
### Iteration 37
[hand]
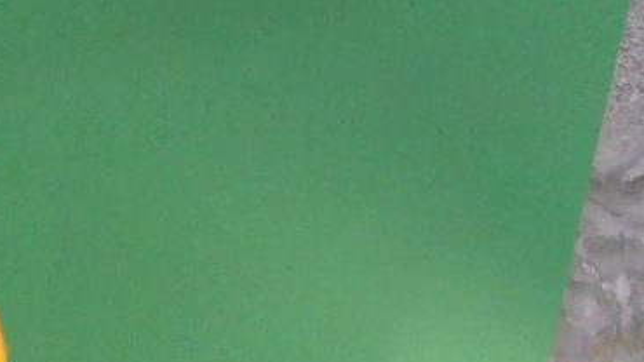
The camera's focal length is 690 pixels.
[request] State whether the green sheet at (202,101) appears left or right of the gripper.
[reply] Left

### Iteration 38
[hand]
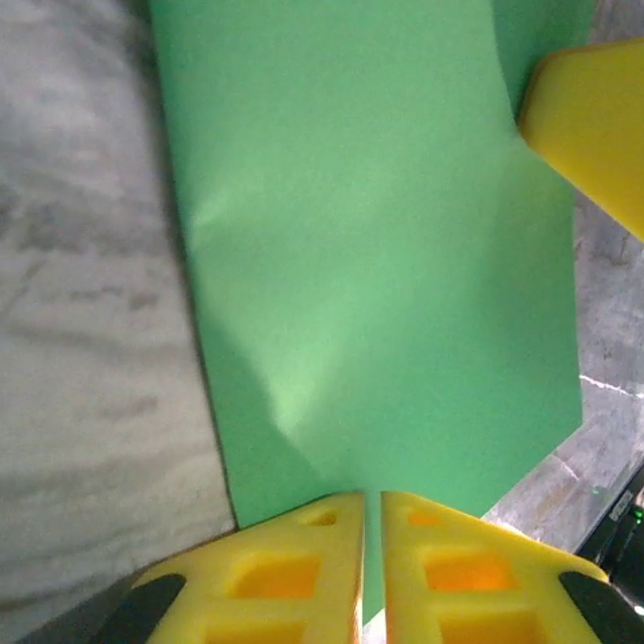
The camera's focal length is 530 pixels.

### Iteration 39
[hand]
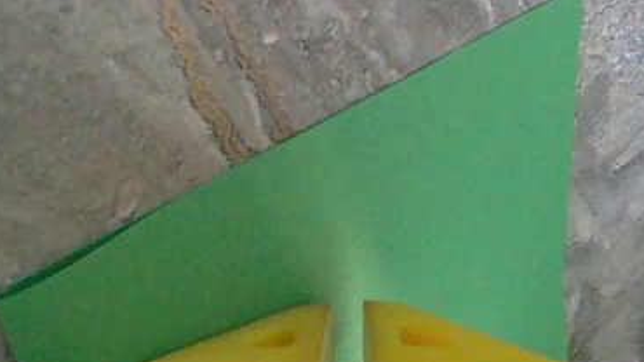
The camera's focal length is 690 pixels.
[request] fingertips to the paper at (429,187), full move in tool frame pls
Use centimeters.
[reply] Right: 1.3 cm, up: 1.4 cm and forward: 1.6 cm

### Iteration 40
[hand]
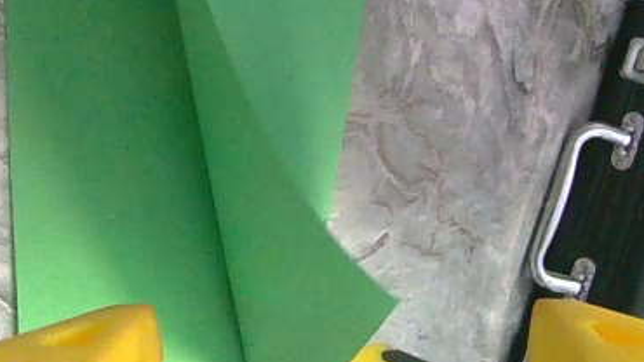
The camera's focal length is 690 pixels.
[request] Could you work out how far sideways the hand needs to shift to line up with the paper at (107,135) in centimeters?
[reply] Left: 4.6 cm
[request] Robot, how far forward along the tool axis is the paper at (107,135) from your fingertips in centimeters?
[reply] 4.8 cm
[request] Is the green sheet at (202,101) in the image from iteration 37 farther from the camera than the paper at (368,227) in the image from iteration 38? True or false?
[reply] True

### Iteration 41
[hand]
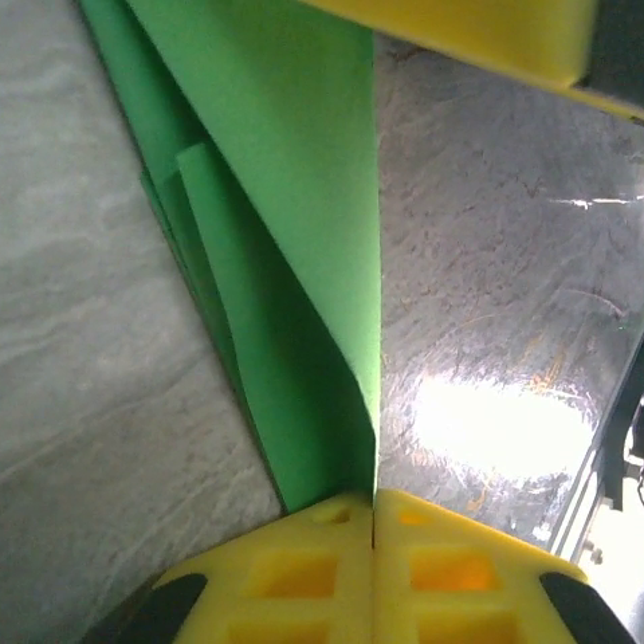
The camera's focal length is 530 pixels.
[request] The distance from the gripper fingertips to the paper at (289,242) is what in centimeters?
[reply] 5.2 cm
